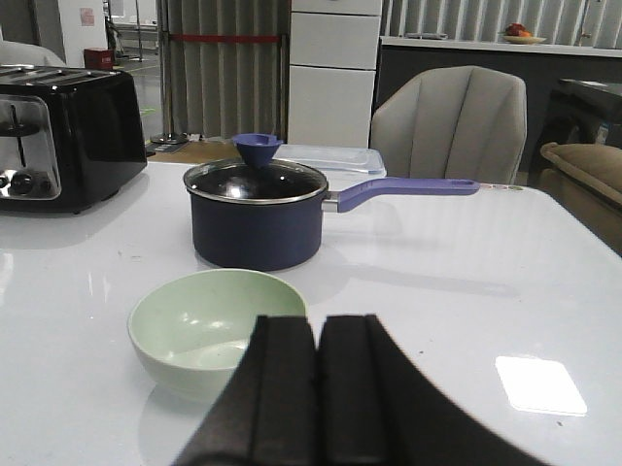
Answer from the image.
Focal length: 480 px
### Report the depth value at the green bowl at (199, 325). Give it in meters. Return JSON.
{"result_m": 0.444}

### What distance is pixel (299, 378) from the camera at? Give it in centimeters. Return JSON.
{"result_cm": 8.8}

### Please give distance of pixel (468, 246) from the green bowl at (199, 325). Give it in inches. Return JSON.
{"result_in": 14.9}

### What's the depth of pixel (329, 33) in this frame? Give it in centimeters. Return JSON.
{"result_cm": 306.9}

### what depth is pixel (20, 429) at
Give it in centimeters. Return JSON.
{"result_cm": 33.1}

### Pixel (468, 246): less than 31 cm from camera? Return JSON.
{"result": false}

